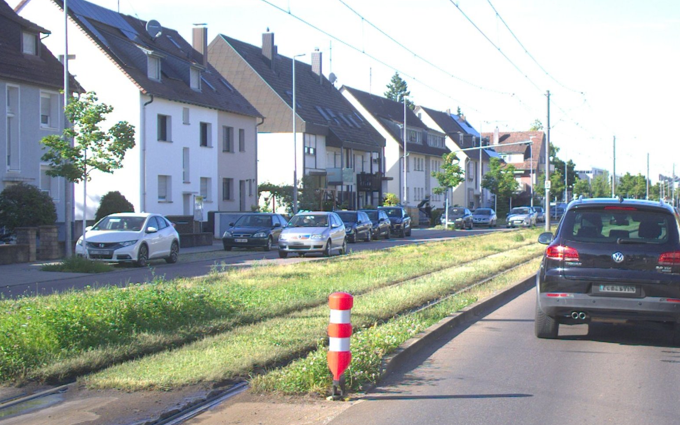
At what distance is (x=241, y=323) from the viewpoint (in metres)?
18.0

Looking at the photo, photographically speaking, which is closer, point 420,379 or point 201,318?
point 420,379

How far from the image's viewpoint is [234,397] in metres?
11.9

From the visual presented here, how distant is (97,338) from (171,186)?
190ft

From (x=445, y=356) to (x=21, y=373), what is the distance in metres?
4.65

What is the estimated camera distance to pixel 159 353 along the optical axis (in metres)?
14.9

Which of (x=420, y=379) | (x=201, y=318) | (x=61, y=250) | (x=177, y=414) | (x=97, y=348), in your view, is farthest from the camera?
(x=61, y=250)

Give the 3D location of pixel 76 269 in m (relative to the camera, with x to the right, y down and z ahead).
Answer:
(-6.55, 1.40, 37.60)

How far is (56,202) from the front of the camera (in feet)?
163

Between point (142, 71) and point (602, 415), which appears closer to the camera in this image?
point (602, 415)

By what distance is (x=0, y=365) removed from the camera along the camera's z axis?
12.4 metres

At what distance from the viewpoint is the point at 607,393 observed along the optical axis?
12746 mm

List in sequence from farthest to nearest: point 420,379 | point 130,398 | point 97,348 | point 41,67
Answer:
point 41,67 → point 97,348 → point 420,379 → point 130,398

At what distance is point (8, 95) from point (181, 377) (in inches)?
1699

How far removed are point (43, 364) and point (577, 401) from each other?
15.0ft

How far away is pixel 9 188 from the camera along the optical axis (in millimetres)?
54010

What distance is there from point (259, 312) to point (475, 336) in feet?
10.0

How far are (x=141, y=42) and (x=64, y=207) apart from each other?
22700mm

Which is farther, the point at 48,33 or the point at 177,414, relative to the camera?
the point at 48,33

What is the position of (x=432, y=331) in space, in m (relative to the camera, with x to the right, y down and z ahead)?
(1.02, 1.31, 16.65)

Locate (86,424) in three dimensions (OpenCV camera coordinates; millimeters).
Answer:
(-1736, 1445, 10349)

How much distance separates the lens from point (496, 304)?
22.3 metres

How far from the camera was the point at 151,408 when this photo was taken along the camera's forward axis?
11.1m
